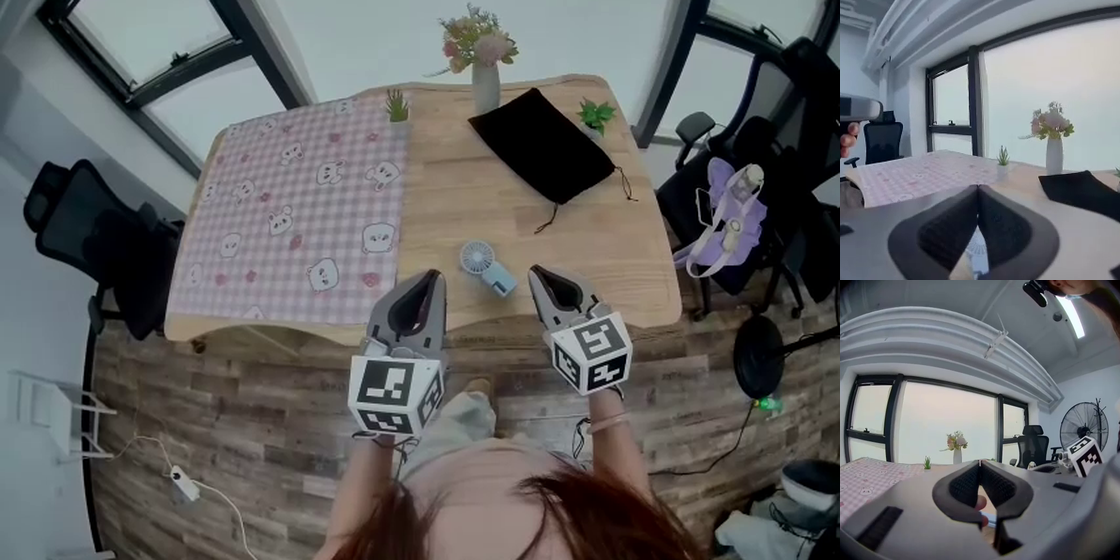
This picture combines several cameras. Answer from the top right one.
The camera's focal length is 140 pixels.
Which one is farther, camera-wise: the spot at pixel (858,178) or the spot at pixel (1056,69)? the spot at pixel (1056,69)
What's the straight distance from the spot at pixel (954,134) over to the spot at pixel (858,178)? 125.0 cm
What's the depth to the spot at pixel (1033,148)? 119.9 cm
Which is at a greater distance from the camera, the spot at pixel (926,169) or the spot at pixel (1038,147)? the spot at pixel (1038,147)
